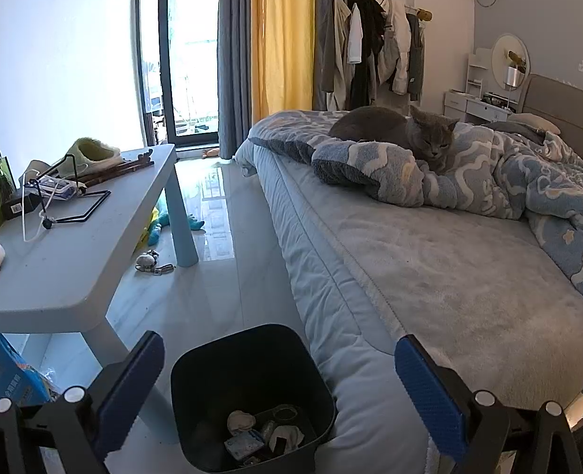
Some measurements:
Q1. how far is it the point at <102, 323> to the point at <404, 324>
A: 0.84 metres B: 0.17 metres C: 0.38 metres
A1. C

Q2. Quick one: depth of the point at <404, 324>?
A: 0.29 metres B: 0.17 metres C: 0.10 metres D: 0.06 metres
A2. A

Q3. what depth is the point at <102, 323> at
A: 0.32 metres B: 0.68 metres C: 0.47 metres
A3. A

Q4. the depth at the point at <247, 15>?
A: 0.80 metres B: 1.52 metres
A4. B

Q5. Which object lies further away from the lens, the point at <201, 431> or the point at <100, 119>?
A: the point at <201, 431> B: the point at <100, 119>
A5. B

